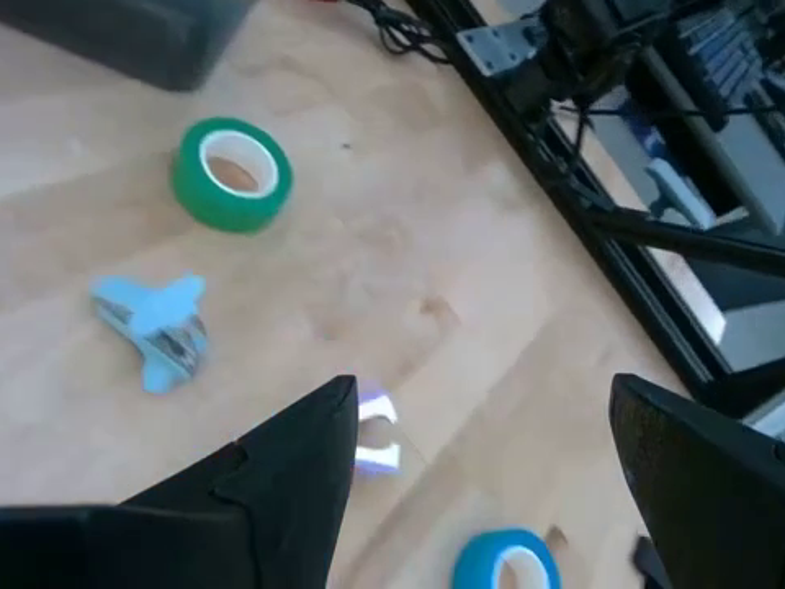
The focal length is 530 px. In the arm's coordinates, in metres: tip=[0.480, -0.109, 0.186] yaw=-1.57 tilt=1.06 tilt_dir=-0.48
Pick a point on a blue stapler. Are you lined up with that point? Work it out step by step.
Blue stapler: pixel (154, 313)
Going straight down, the gripper lands at: (189, 509)
Gap right in the image ≈ -0.043 m
Gap up in the image ≈ 0.066 m
Image right, in the arm's axes = (cos(yaw), sin(yaw)) = (cos(-1.57), sin(-1.57)) = (0.001, -1.000)
Image up, in the arm's axes = (-sin(yaw), cos(yaw)) = (1.000, 0.001)
Move = gap right × image right + gap up × image up = -0.043 × (0.001, -1.000) + 0.066 × (1.000, 0.001) = (0.066, 0.043) m
Goal = tip + move = (0.480, -0.109) + (0.066, 0.043) = (0.546, -0.066) m
Length of the move = √(0.066² + 0.043²) = 0.079 m
Lined up (within 0.02 m)? 0.079 ≥ 0.02, so no
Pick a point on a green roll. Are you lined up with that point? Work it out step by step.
Green roll: pixel (223, 190)
Going straight down, the gripper lands at: (189, 509)
Gap right in the image ≈ -0.027 m, after correcting for the viewing angle (in raw pixels, the point is right of the landing spot)
Gap up in the image ≈ 0.152 m
Image right, in the arm's axes = (cos(yaw), sin(yaw)) = (cos(-1.57), sin(-1.57)) = (0.001, -1.000)
Image up, in the arm's axes = (-sin(yaw), cos(yaw)) = (1.000, 0.001)
Move = gap right × image right + gap up × image up = -0.027 × (0.001, -1.000) + 0.152 × (1.000, 0.001) = (0.152, 0.027) m
Goal = tip + move = (0.480, -0.109) + (0.152, 0.027) = (0.632, -0.082) m
Length of the move = √(0.152² + 0.027²) = 0.154 m
Lined up (within 0.02 m)? 0.154 ≥ 0.02, so no
